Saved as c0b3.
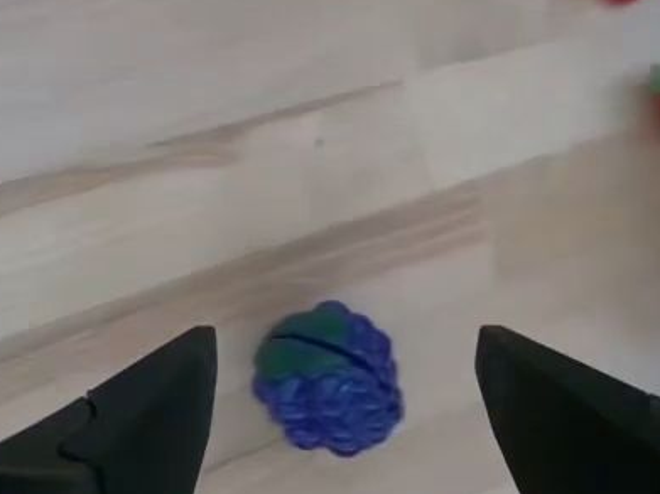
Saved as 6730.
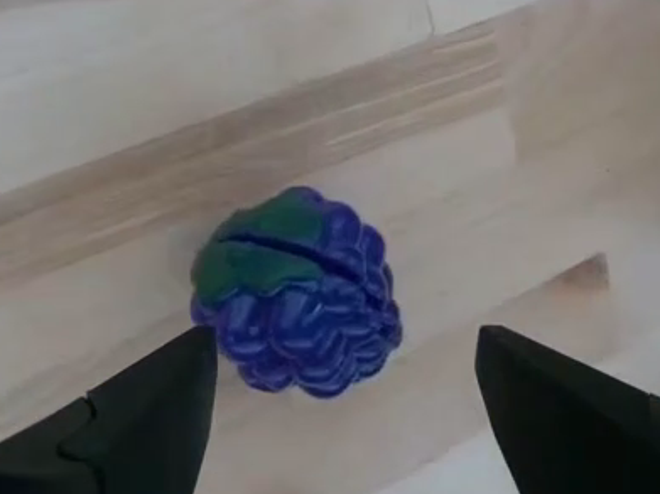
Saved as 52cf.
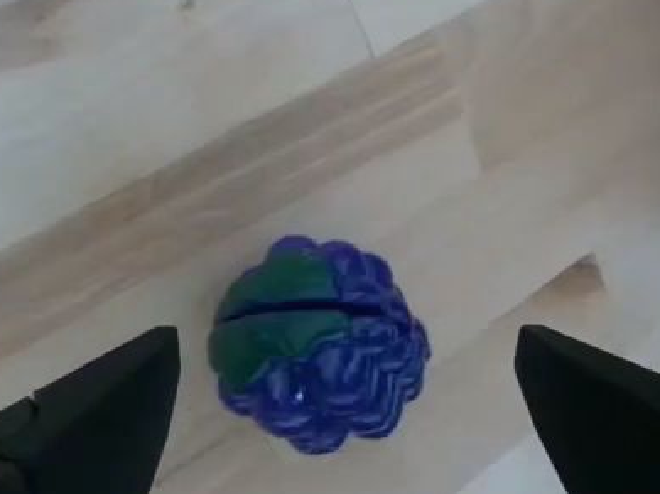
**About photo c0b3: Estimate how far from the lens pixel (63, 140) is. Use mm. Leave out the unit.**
176

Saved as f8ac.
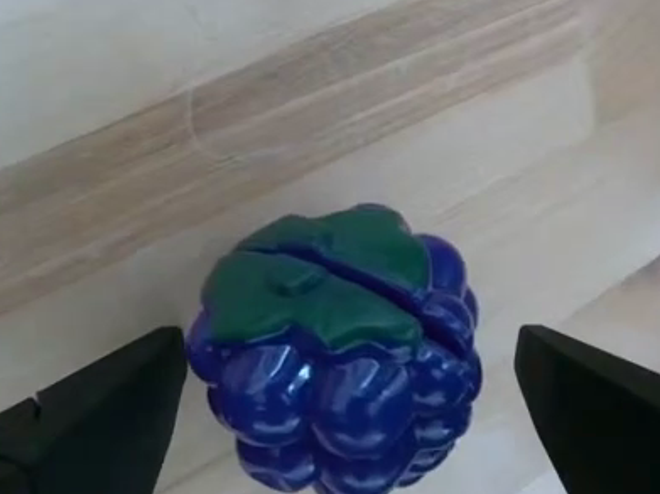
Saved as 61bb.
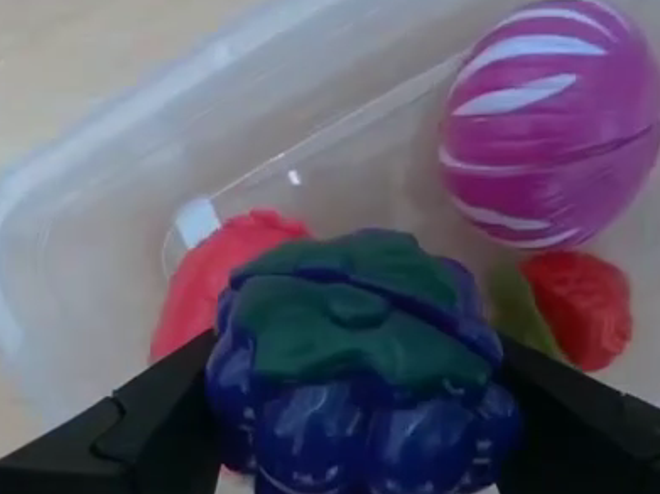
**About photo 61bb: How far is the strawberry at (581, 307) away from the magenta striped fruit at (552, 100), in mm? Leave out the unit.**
50

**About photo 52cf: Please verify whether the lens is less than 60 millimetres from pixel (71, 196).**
no

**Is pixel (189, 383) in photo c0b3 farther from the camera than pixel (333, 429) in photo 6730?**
no

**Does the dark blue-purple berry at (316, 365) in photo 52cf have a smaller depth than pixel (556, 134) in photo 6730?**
yes

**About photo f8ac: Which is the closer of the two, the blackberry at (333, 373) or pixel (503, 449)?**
blackberry at (333, 373)

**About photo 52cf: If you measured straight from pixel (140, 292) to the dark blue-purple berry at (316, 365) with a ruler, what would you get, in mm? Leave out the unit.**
51

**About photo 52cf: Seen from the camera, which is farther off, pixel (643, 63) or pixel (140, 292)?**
pixel (643, 63)

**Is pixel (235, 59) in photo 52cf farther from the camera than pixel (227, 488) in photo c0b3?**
no

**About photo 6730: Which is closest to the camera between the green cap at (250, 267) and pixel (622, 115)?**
green cap at (250, 267)

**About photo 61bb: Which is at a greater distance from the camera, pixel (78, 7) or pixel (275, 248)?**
pixel (78, 7)

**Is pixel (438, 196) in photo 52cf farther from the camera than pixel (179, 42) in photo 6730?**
yes

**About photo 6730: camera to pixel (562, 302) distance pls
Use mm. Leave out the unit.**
210

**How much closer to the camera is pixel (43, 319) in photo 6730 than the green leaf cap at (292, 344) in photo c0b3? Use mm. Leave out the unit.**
47

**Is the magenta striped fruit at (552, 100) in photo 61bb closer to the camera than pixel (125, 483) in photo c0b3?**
no

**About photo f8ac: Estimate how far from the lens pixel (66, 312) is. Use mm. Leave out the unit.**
98

